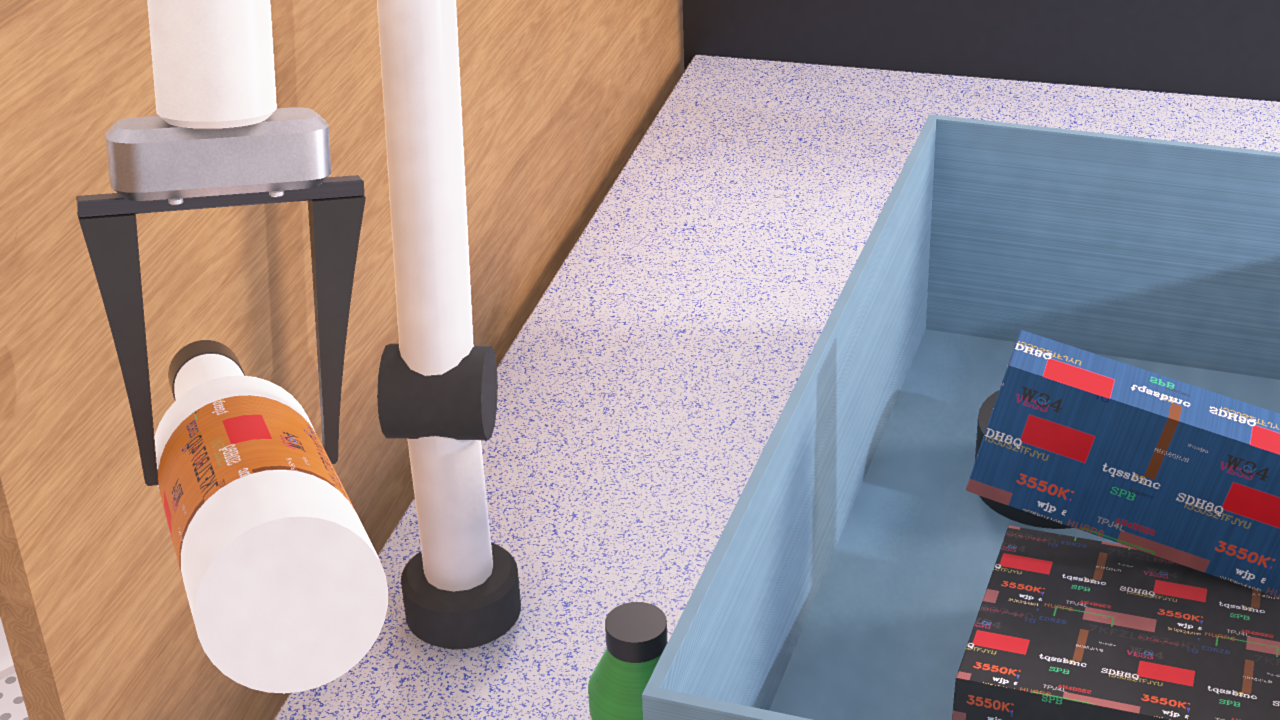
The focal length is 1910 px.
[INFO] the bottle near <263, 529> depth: 58 cm
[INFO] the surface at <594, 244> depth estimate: 151 cm
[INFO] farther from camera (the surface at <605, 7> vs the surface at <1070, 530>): the surface at <605, 7>
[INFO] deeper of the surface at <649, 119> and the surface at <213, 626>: the surface at <649, 119>
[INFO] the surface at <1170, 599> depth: 103 cm
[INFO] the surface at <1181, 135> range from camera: 164 cm
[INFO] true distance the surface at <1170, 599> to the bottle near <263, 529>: 60 cm
